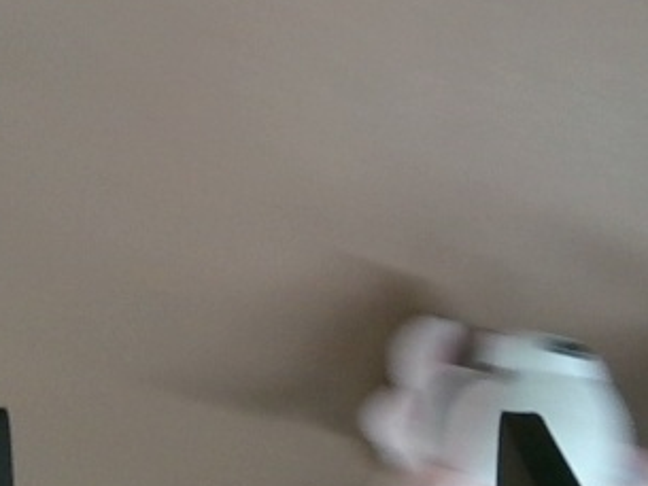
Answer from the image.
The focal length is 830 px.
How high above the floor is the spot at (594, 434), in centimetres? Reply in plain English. Relative to the floor, the height of the spot at (594, 434) is 16.9 cm.
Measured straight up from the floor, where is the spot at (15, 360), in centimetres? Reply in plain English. Measured up from the floor, the spot at (15, 360) is at 0.0 cm.
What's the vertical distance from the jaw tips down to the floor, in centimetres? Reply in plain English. The fingertips are 35.3 cm off the floor.
